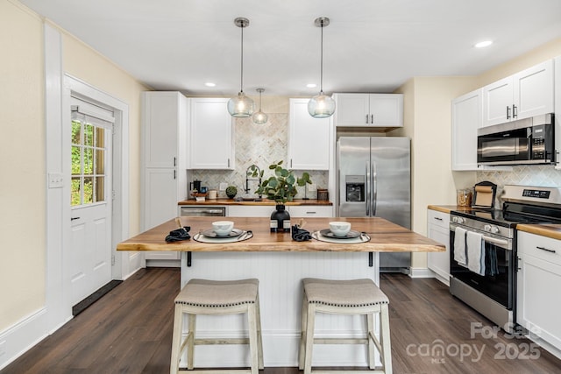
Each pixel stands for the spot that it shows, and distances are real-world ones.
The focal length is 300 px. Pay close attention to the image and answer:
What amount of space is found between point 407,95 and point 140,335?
13.4ft

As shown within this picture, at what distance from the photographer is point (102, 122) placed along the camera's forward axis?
136 inches

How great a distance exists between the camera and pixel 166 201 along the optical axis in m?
4.11

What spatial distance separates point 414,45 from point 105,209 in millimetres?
3732

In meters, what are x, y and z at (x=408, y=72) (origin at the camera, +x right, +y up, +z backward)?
(1.54, 1.39, -3.67)

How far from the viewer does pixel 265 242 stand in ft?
5.67

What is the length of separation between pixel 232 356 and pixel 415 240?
1.40 metres

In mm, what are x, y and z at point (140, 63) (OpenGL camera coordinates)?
(-1572, 1389, -3412)

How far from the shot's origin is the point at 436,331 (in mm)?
2512

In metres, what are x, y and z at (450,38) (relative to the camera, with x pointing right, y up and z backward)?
(1.55, 1.36, -2.77)

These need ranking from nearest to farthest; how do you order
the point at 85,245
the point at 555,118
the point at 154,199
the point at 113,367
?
the point at 113,367 → the point at 555,118 → the point at 85,245 → the point at 154,199

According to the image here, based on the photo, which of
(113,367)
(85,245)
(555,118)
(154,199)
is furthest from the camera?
(154,199)

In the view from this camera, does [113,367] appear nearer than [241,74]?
Yes

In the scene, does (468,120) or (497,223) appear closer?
(497,223)

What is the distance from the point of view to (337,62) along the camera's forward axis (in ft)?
11.0

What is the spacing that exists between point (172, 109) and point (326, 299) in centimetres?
342

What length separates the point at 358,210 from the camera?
3.93 m

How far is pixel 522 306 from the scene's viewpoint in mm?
2367

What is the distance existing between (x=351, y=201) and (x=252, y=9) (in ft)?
8.31

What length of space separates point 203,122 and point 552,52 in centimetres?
399

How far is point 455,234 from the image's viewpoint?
3.09 meters

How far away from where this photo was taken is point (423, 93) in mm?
3832

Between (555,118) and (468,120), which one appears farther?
(468,120)
